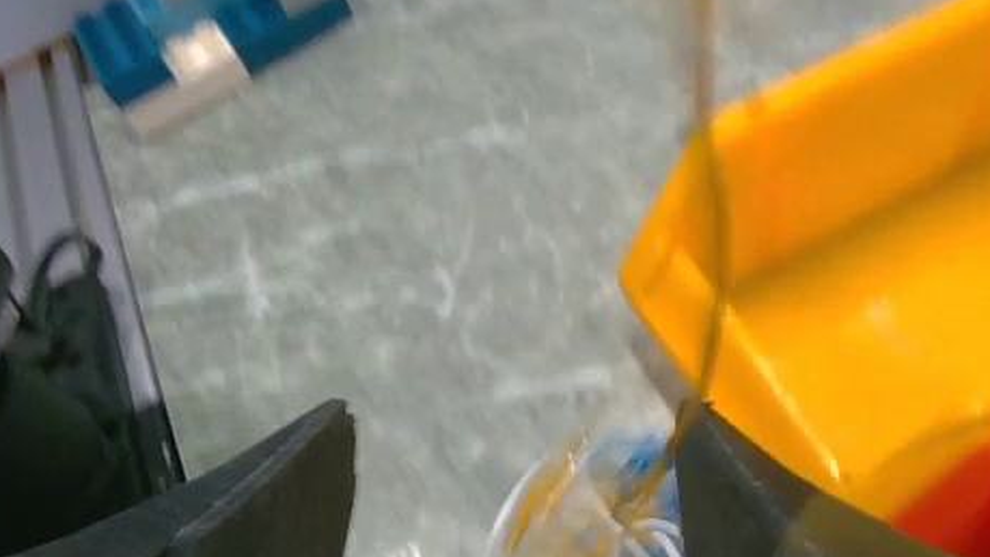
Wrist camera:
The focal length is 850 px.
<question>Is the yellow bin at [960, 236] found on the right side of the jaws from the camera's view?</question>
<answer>yes</answer>
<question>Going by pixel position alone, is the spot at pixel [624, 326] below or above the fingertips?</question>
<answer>above</answer>
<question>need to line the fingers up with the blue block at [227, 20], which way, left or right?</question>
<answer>left</answer>
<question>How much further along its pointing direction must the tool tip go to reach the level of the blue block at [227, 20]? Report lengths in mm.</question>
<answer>around 315 mm</answer>
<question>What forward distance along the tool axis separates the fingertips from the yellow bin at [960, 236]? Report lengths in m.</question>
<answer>around 0.138 m</answer>
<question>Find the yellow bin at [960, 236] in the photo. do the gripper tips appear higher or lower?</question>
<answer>lower</answer>
